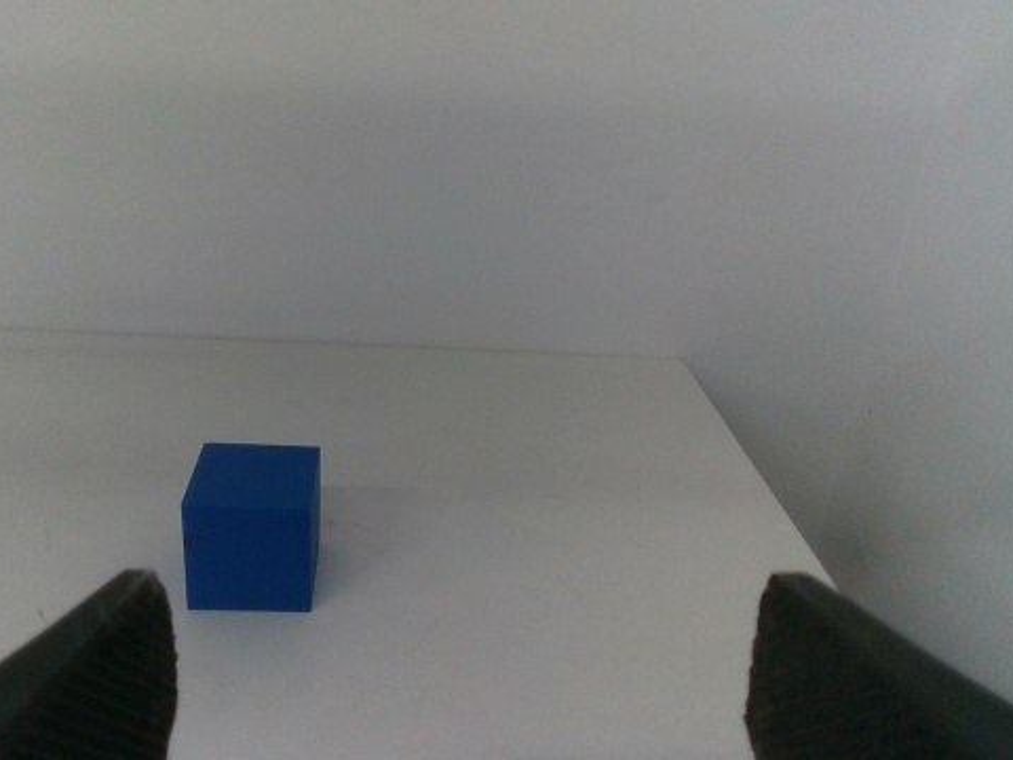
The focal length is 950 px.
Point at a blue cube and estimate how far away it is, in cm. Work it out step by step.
Pixel: (252, 499)
Edge pixels: (248, 608), (252, 445)
Size in pixels = sqrt((252 - 248)^2 + (608 - 445)^2) = 163 px
Real size ≈ 6.8 cm
Distance from the camera = focal length * real size / size in pixels = 950 * 6.8 / 163 = 39.6 cm
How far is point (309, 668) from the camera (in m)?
0.36
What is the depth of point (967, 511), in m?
0.55
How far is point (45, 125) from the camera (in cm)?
60.2
